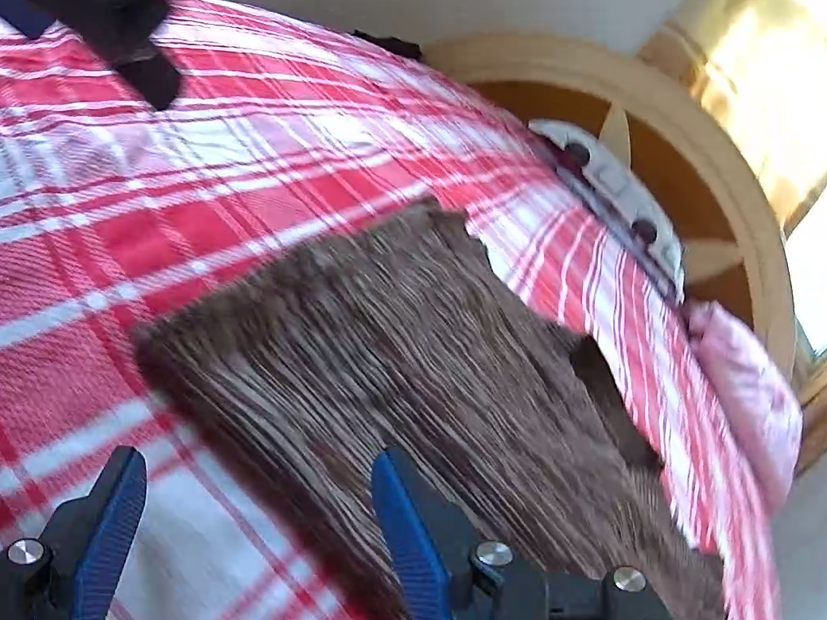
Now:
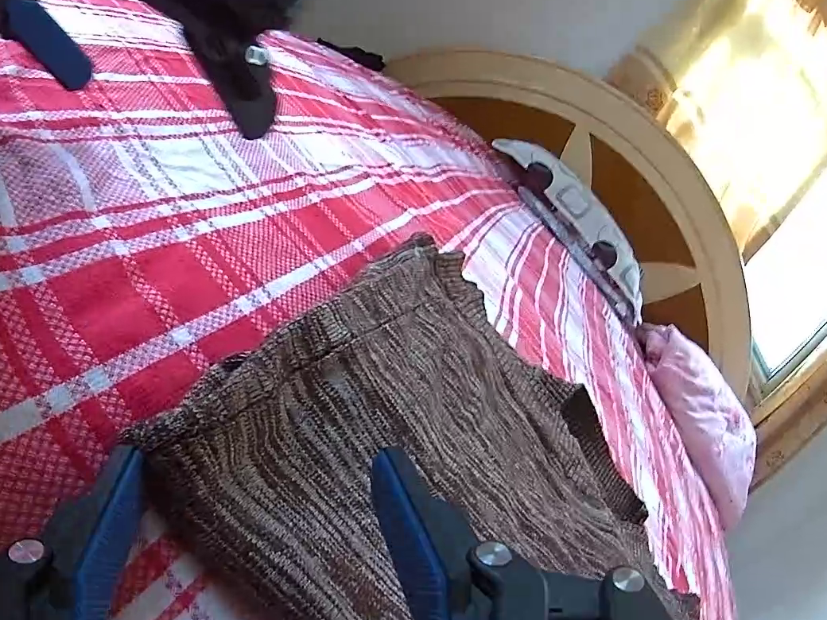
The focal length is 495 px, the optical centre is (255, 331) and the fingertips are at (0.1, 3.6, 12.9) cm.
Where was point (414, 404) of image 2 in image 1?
[399, 325]
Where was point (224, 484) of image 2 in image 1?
[215, 367]
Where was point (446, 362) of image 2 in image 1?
[438, 296]
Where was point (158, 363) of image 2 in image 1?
[176, 284]
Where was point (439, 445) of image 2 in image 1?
[423, 361]
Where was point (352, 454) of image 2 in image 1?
[338, 359]
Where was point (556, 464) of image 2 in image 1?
[557, 401]
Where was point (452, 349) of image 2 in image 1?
[445, 287]
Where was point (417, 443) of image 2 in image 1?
[400, 355]
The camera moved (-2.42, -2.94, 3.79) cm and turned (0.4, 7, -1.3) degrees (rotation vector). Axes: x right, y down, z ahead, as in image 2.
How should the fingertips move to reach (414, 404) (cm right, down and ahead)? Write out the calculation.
Match in image 1: (399, 325)
Lens distortion: small
Without the rotation = (399, 325) rotated by (-0.4, -7, 1.3) degrees = (335, 331)
Parallax in x = 335 - 414 = -79 px
Pixels from centre = 335 - 255 = 80 px
Depth = (focal length · move right - pixels from centre · move ahead) / parallax = (495 · (-2.42) - 80 · 3.79) / (-79) = (-1197.9 - 303.2) / (-79) = -1501.1 / (-79) = 19.0 cm
Right of the camera ≈ 6.4 cm
Down from the camera ≈ 2.9 cm
Offset = (right, down, depth) - fingertips = (6.4, 2.9, 19.0) - (0.1, 3.6, 12.9) = (6.3, -0.7, 6.1) cm
Would the fingertips close on that exact spot? no
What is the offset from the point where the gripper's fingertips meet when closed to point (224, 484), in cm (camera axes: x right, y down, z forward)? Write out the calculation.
Match in image 1: (215, 367)
Lens distortion: small
Without the rotation = (215, 367) rotated by (-0.4, -7, 1.3) degrees = (152, 370)
Parallax in y = 370 - 484 = -114 px
Pixels from centre = 370 - 331 = 39 px
Depth = (focal length · move down - pixels from centre · move ahead) / parallax = (495 · (-2.94) - 39 · 3.79) / (-114) = (-1455.3 - 147.81) / (-114) = -1603.11 / (-114) = 14.1 cm
Right of the camera = (x - centre x) · depth / focal length = (224 - 255) · 14.1 / 495 = -0.9 cm
Down from the camera = (y - centre y) · depth / focal length = (484 - 331) · 14.1 / 495 = 4.4 cm
Offset = (right, down, depth) - fingertips = (-0.9, 4.4, 14.1) - (0.1, 3.6, 12.9) = (-1.0, 0.8, 1.2) cm
Would the fingertips close on that exact spot? maybe
